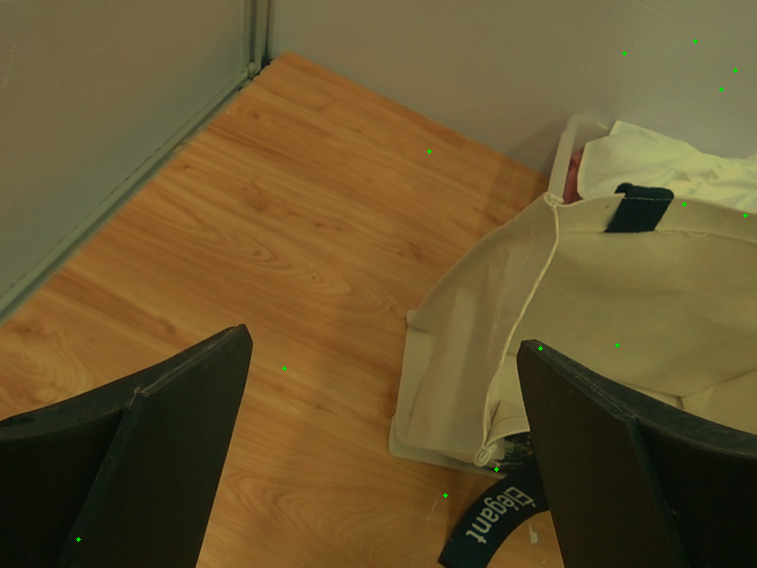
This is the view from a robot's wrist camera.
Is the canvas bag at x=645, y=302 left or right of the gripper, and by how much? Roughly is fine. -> Right: 219 mm
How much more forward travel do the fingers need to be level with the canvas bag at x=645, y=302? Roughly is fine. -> 166 mm
